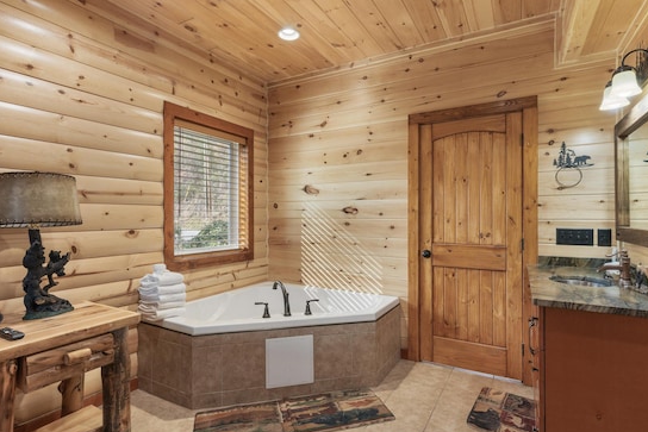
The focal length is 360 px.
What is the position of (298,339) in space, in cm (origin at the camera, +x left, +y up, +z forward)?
(17, -84, 243)

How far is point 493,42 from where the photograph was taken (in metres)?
2.84

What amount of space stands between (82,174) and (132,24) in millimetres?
1158

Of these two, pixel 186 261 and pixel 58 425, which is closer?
pixel 58 425

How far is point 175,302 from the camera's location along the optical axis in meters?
2.53

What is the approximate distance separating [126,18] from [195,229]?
1.65 meters

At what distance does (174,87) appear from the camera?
2.89m

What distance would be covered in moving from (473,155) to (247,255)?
2238 mm

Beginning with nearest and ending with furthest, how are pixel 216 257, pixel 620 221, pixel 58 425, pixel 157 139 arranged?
1. pixel 58 425
2. pixel 620 221
3. pixel 157 139
4. pixel 216 257

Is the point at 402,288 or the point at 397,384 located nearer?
the point at 397,384

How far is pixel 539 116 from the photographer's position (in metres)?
2.68

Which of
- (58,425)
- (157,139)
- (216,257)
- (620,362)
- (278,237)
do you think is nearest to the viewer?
(620,362)

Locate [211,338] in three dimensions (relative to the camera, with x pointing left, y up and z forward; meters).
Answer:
(0.72, -0.79, 2.30)

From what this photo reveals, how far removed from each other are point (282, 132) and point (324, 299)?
1.76 metres

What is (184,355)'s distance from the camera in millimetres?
2318

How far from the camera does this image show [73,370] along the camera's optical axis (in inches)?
63.6

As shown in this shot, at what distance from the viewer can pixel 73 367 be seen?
63.6 inches

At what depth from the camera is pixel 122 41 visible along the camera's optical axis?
252 cm

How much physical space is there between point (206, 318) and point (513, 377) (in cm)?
244

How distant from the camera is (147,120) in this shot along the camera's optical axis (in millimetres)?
2665

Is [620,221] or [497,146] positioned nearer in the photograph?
[620,221]

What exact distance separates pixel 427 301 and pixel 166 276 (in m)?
2.08

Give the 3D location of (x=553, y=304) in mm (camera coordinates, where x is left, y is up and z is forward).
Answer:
(-926, -357, 1465)
